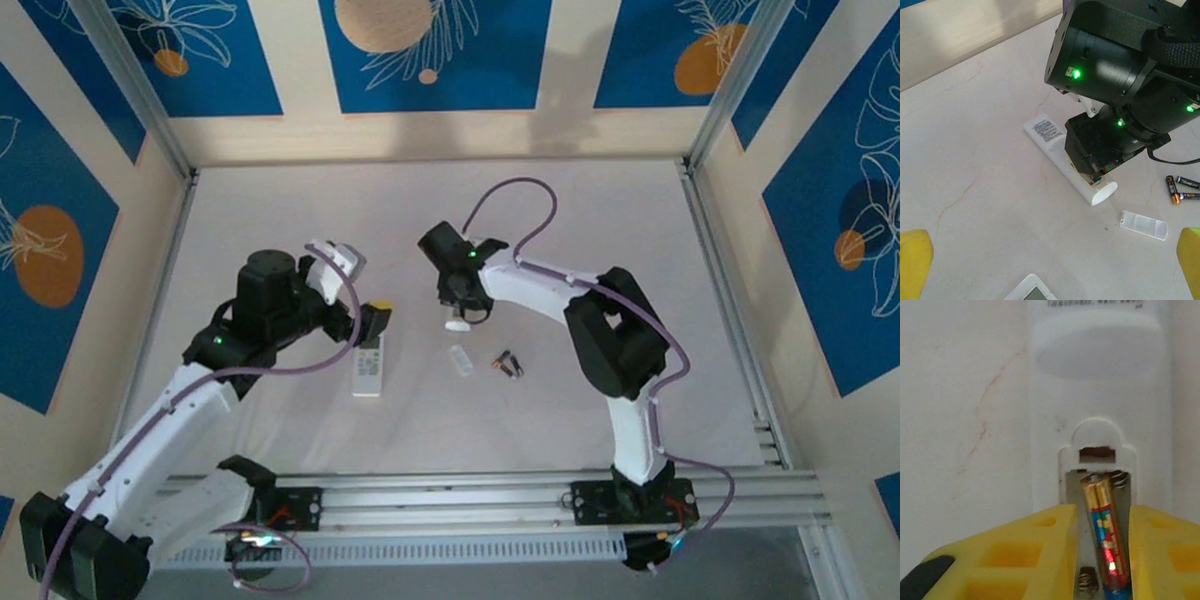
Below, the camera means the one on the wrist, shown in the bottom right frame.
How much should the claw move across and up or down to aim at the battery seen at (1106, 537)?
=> right 0.1 cm / down 1.5 cm
